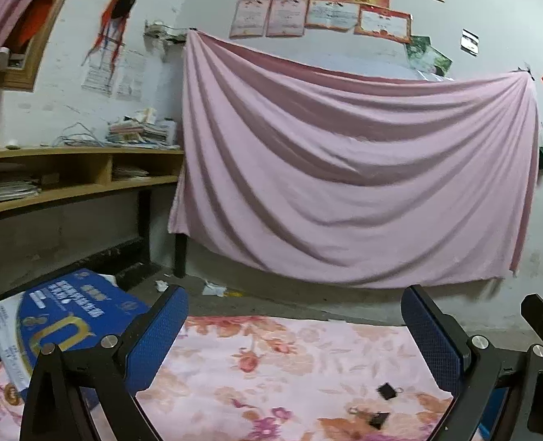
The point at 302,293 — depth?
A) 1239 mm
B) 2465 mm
A)
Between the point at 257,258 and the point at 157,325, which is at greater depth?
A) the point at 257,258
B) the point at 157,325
A)
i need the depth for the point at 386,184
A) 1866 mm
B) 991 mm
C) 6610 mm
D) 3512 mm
B)
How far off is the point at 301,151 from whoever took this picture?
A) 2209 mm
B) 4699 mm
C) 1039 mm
C)
